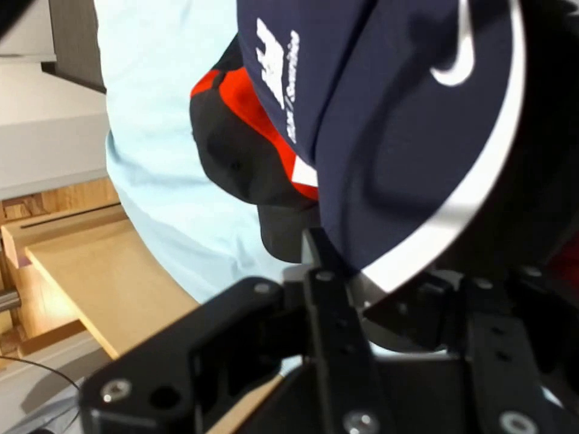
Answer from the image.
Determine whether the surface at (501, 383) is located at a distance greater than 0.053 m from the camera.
yes
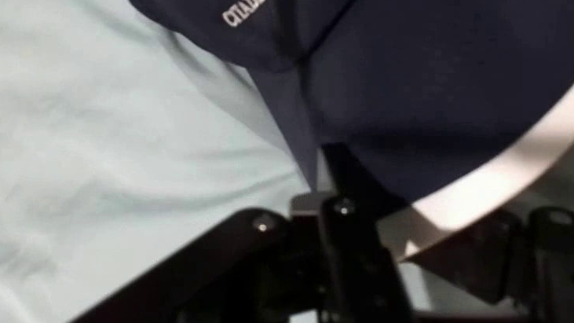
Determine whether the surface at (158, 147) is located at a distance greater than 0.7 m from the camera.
no
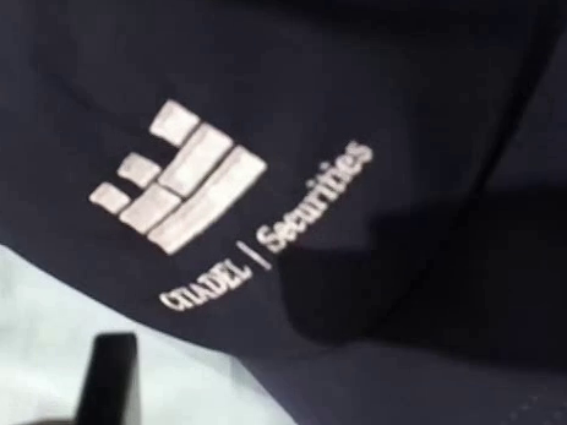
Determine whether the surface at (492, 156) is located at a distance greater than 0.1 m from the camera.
yes
